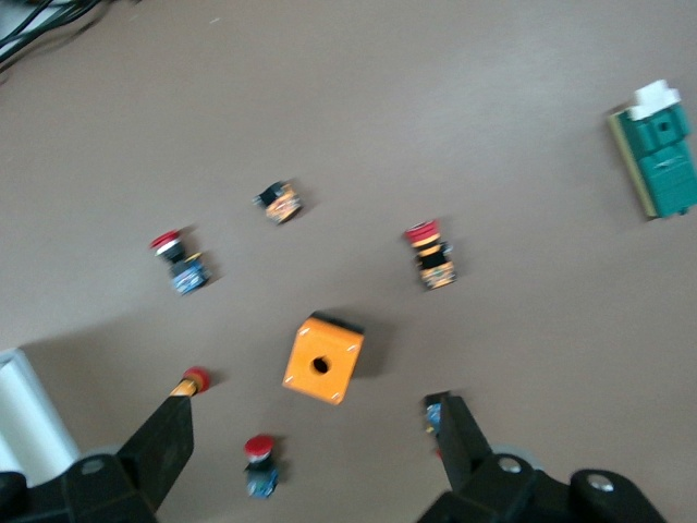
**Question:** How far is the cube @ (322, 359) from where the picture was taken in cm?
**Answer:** 49.5

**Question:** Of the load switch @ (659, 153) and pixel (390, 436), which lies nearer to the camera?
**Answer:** load switch @ (659, 153)

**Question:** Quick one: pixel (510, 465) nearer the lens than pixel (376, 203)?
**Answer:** Yep

